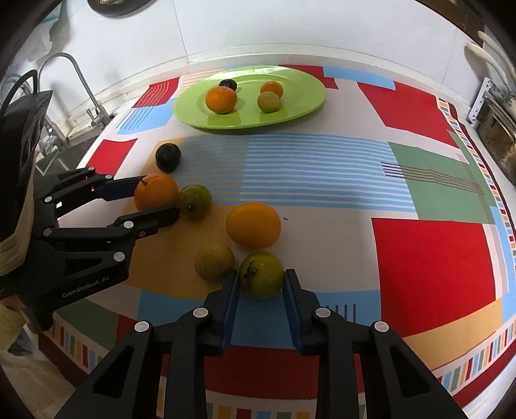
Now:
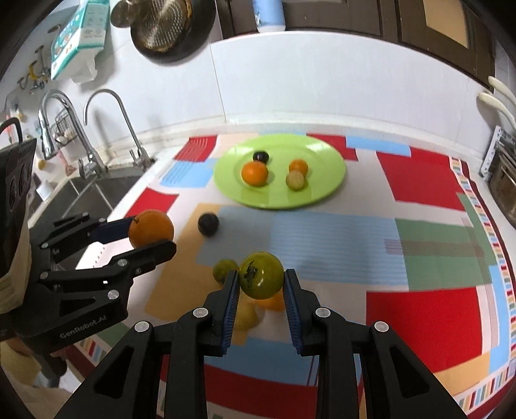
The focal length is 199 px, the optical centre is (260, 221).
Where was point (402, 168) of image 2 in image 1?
[387, 99]
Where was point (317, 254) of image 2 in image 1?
[303, 176]
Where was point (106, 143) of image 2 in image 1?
[66, 114]
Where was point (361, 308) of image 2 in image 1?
[368, 238]
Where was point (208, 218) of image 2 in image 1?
[167, 149]
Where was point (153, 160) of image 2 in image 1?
[112, 115]
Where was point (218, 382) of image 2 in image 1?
hidden
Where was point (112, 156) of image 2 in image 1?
[73, 126]
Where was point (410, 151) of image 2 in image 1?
[394, 85]
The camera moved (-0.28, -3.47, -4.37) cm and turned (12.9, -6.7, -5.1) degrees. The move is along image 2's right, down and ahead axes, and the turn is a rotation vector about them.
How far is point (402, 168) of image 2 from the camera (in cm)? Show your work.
Match in image 1: (387, 99)
Lens distortion: too large to triangulate
Depth by eye ≈ 30.4 cm
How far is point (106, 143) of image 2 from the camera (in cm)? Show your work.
Match in image 1: (66, 114)
Lens distortion: too large to triangulate
Depth by eye ≈ 53.9 cm
